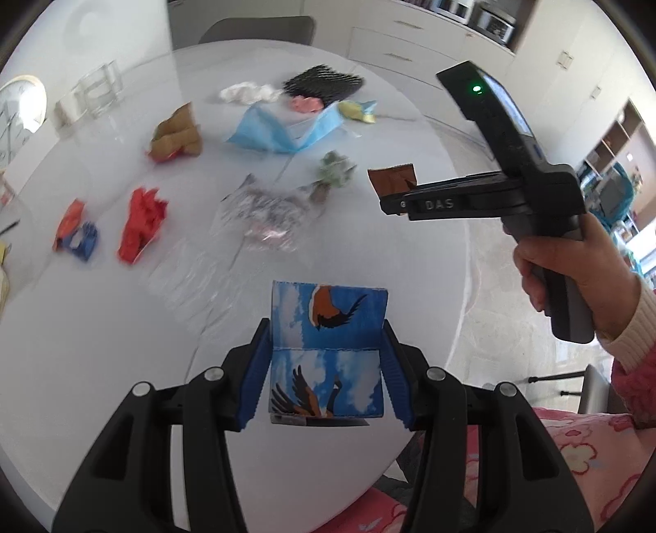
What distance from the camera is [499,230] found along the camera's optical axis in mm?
1357

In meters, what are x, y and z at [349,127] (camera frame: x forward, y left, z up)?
(0.351, -0.041, 0.220)

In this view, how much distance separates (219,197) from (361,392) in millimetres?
255

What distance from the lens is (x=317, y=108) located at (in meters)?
0.346

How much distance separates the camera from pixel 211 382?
0.225 ft

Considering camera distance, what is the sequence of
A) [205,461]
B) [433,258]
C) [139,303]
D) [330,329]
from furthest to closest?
1. [433,258]
2. [139,303]
3. [330,329]
4. [205,461]

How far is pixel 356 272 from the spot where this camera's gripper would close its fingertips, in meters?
0.125

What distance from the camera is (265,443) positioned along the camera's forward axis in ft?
0.563

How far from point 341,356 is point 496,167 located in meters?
2.324

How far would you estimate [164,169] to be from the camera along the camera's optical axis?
0.912ft

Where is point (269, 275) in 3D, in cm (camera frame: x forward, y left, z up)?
(23.6, 5.1, -0.7)

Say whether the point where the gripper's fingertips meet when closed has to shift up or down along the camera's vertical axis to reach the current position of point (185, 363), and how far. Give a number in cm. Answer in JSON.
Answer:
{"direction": "down", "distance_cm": 5.1}

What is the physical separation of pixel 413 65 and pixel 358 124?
69.71 inches

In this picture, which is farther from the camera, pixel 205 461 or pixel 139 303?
pixel 139 303

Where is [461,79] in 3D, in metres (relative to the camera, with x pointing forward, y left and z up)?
(0.110, -0.089, 0.122)

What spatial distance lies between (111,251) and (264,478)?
0.290m

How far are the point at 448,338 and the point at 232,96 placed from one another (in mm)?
480

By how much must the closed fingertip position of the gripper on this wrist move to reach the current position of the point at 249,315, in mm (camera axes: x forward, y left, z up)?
(87, 66, -8)

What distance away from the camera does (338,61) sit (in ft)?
1.616

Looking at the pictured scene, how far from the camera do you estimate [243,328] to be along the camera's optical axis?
0.212m

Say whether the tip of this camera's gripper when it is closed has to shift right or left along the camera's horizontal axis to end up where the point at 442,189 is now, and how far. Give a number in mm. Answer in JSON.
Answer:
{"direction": "right", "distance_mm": 82}

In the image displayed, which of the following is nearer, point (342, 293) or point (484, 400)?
point (484, 400)

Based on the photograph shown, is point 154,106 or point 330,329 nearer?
point 330,329

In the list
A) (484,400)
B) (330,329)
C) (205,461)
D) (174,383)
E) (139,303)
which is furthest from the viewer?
(139,303)

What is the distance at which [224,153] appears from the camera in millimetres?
298

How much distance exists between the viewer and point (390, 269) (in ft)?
0.833

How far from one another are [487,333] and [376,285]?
3.815 feet
